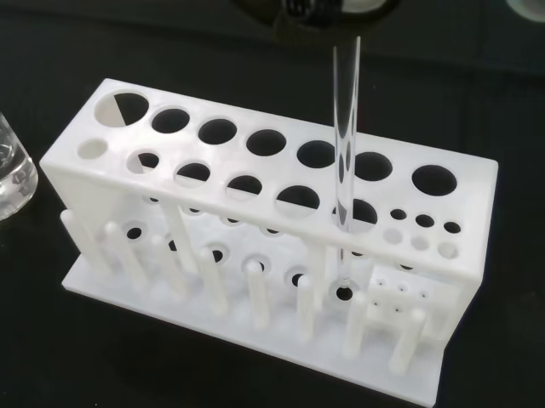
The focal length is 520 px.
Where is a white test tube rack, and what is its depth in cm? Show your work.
Pixel: (473, 192)
Endpoints: (44, 155), (477, 289)
Size in pixels = sqrt((477 - 44)**2 + (289 - 155)**2) = 453 px
True size ~ 22.7 cm
Distance from the camera = focal length * true size / size in pixels = 520 * 22.7 / 453 = 26.1 cm
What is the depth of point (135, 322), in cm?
31.7
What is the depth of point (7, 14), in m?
0.519
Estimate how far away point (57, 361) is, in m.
0.306
